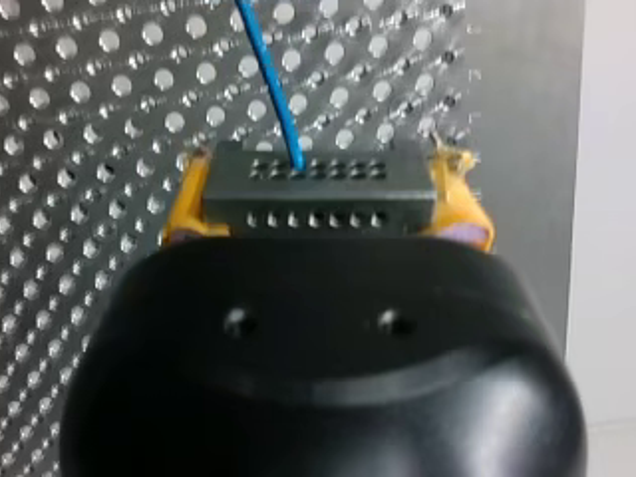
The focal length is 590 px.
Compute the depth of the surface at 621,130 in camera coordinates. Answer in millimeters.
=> 645 mm.
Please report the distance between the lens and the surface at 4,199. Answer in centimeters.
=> 30.1 cm.
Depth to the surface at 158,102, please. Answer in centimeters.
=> 28.2 cm.
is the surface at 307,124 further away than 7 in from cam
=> Yes.
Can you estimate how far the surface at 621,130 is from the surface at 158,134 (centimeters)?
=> 53.7 cm.
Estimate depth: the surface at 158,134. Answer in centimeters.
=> 28.9 cm.
